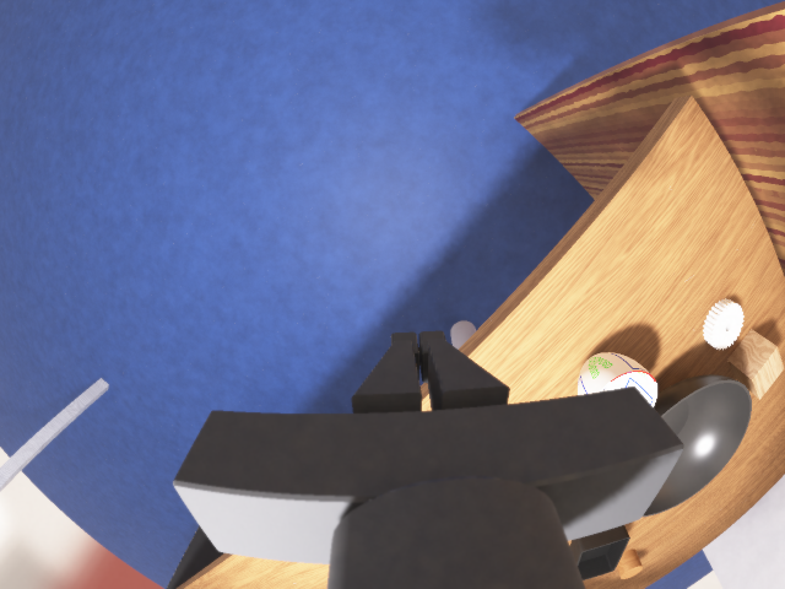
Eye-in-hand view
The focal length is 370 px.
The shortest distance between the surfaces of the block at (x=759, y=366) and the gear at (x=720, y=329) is 0.03 meters.
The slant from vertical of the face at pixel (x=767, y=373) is 89°.
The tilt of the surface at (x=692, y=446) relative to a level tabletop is 40°.
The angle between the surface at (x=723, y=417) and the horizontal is 53°.
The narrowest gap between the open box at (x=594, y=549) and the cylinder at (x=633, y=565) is 0.04 meters.
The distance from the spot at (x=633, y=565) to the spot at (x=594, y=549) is 0.09 meters.
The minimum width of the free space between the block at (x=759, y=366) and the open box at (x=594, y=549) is 0.24 meters.
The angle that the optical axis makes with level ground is 70°.
